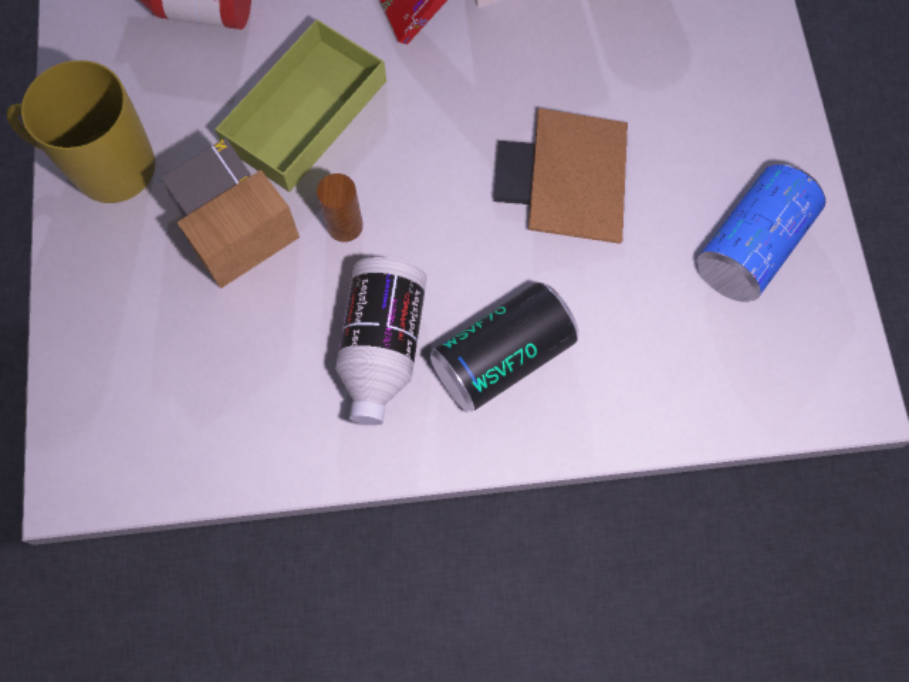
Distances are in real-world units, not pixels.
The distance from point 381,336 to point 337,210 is 128 millimeters.
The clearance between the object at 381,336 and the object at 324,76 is 120 millimeters.
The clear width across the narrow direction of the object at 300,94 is 83 millimeters.
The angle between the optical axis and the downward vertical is 19°.
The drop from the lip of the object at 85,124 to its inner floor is 105 millimeters.
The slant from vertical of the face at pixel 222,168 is 71°.
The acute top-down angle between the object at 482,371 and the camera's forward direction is 57°.
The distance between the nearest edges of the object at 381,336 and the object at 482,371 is 14 millimeters.
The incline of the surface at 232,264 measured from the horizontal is 90°.
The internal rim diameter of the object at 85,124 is 89 millimeters.
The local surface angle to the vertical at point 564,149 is 81°.
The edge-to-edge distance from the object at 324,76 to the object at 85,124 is 65 millimeters.
